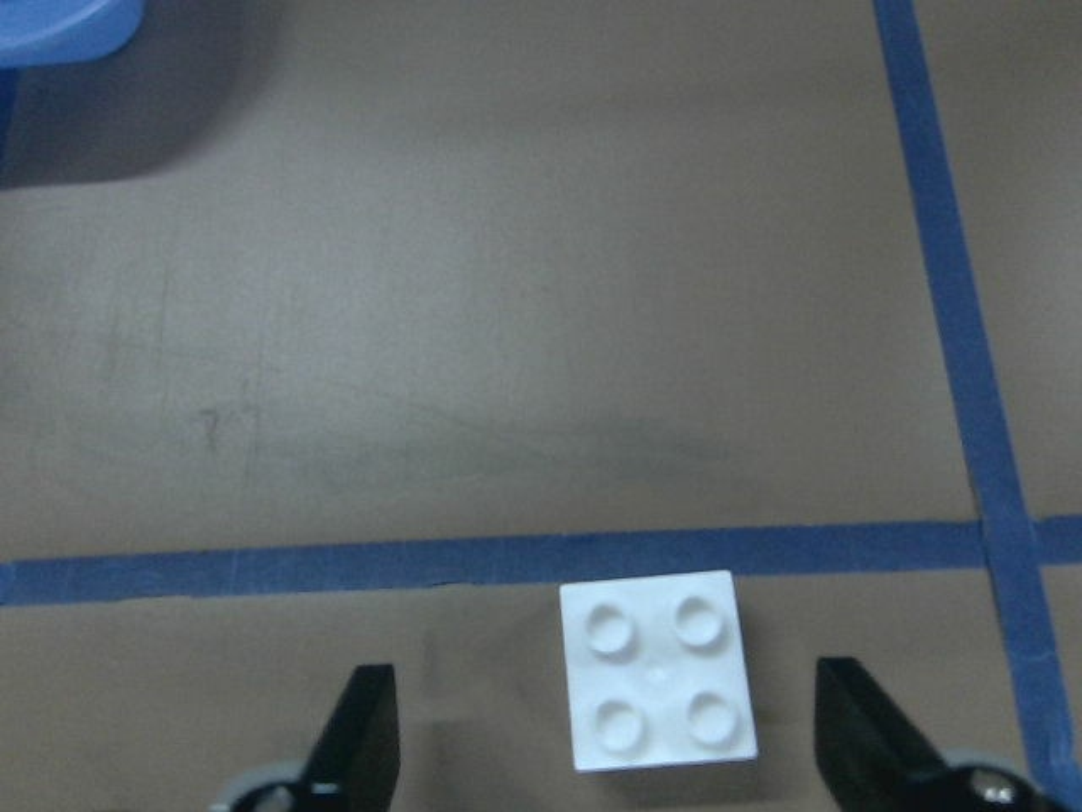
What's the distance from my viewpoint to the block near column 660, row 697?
139 millimetres
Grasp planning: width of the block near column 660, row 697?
32 millimetres
